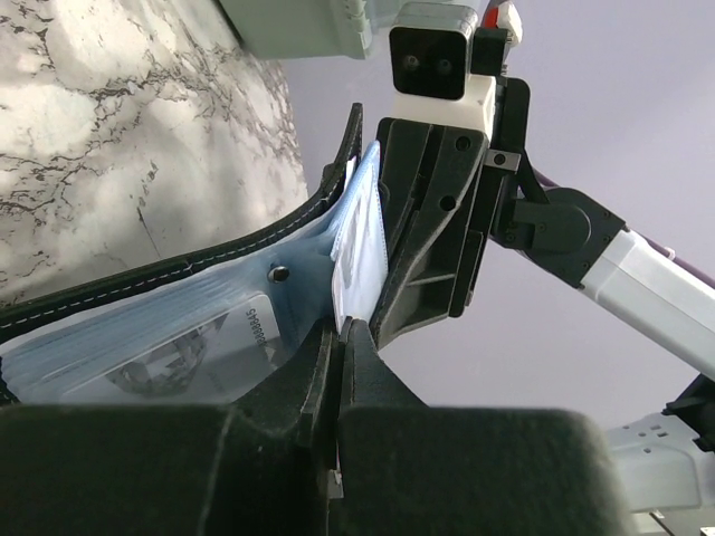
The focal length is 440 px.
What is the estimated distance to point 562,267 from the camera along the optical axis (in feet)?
1.014

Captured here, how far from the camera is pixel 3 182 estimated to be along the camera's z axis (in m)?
0.137

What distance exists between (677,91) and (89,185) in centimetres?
65.7

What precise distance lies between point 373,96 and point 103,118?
0.452 meters

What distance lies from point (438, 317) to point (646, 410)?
611 millimetres

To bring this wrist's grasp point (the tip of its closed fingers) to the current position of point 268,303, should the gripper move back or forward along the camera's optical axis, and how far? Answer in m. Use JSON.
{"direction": "back", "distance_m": 0.020}

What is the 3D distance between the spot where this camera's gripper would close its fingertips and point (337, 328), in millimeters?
20

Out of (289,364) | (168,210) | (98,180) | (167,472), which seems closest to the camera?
(167,472)

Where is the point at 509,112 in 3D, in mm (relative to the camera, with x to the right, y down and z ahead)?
(102, -111, 300)

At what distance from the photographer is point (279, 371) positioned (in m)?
0.095

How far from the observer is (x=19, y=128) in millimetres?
146

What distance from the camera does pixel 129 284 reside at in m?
0.115

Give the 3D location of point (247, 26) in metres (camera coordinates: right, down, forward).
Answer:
(-0.095, -0.207, 0.363)

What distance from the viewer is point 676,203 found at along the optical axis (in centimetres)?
57.8

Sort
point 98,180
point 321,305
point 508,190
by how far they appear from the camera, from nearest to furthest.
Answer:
point 321,305
point 98,180
point 508,190

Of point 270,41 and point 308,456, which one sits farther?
point 270,41

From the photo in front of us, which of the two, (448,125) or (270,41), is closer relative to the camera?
(448,125)

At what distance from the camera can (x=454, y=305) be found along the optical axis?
246mm

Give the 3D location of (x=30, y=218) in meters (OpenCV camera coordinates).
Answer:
(-0.111, -0.019, 0.145)

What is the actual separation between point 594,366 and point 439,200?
1.880 ft

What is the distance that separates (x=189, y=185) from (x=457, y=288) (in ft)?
0.553

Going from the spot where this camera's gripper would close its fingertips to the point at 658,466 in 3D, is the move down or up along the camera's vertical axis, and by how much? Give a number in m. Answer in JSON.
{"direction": "down", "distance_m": 0.135}

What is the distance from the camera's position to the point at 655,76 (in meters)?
0.545

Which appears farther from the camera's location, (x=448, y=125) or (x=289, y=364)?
(x=448, y=125)

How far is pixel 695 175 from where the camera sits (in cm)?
56.5

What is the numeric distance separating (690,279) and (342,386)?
328 millimetres

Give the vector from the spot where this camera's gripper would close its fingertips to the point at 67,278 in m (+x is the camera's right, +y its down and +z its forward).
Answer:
(-0.100, -0.017, 0.009)
